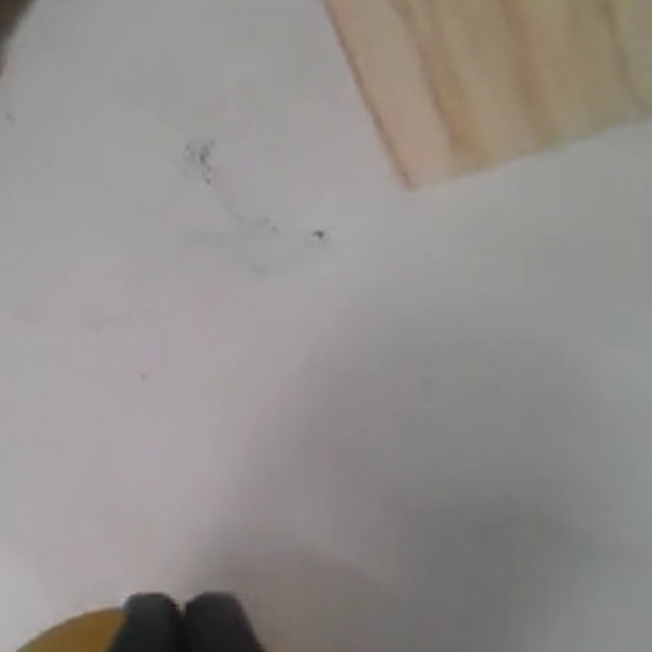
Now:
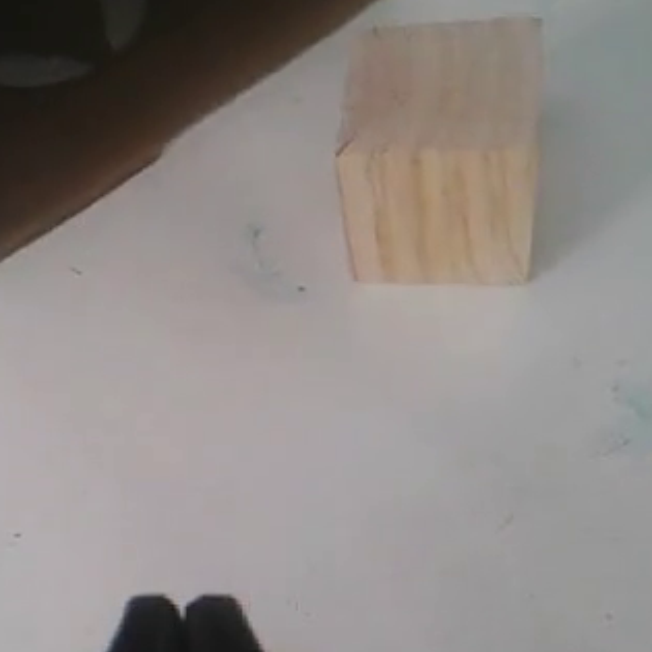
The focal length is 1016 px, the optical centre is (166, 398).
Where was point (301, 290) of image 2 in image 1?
[314, 233]
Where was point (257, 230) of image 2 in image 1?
[200, 146]
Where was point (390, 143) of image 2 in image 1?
out of view
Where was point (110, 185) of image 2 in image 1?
out of view
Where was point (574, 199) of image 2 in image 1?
out of view
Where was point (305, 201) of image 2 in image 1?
[261, 65]
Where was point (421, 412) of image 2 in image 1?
[633, 408]
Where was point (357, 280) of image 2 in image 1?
[411, 185]
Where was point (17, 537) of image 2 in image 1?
out of view
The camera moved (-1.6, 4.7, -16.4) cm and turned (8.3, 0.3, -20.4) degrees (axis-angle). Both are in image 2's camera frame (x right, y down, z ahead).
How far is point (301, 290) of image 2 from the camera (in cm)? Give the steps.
In image 1: (314, 233)
Lens distortion: small
With the camera's turn undone = (314, 233) rotated by (-8.3, -0.3, 20.4) degrees = (329, 439)
Parallax in y = 439 - 290 = 149 px
Pixels from centre = 439 - 398 = 41 px
Depth = (focal length * move down - pixels from centre * move ahead) / parallax = (1016 * 4.7 - 41 * (-16.4)) / 149 = (4775.2 - (-672.4)) / 149 = 5447.6 / 149 = 36.6 cm
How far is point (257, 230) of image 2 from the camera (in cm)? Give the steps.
In image 1: (200, 146)
Lens distortion: small
With the camera's turn undone = (200, 146) rotated by (-8.3, -0.3, 20.4) degrees = (252, 321)
Parallax in y = 321 - 230 = 91 px
Pixels from centre = 321 - 398 = -77 px
Depth = (focal length * move down - pixels from centre * move ahead) / parallax = (1016 * 4.7 - (-77) * (-16.4)) / 91 = (4775.2 - 1262.8) / 91 = 3512.4 / 91 = 38.6 cm
